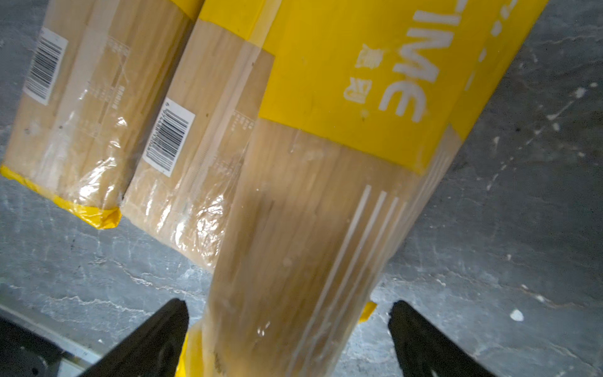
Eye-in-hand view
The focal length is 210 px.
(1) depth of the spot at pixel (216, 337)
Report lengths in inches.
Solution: about 4 inches
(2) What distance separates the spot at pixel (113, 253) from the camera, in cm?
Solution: about 17 centimetres
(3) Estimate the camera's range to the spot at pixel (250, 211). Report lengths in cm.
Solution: about 10 centimetres
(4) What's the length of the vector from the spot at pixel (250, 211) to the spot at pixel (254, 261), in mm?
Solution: about 21 millimetres
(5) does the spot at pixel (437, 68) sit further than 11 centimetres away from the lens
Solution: no
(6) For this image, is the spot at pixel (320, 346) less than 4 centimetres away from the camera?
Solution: no
